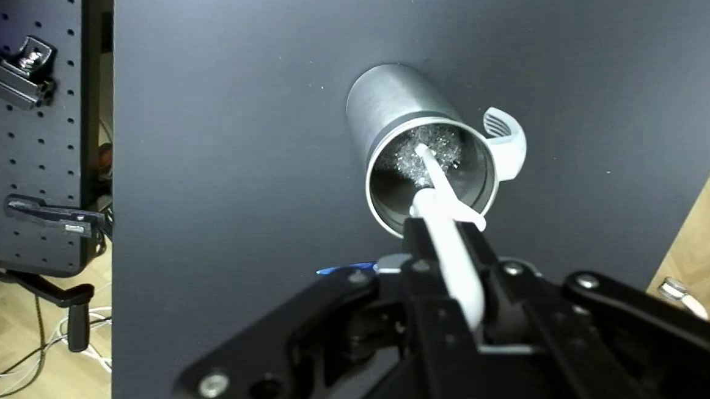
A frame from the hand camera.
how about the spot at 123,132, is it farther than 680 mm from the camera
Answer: No
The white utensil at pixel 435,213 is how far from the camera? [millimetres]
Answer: Looks like 166 mm.
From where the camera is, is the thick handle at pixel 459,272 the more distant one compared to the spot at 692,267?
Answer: No
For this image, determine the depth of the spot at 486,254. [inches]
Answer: About 6 in from the camera.
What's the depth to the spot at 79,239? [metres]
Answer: Depth: 0.53 m.
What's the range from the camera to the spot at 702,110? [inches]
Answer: It's roughly 20 in from the lens.
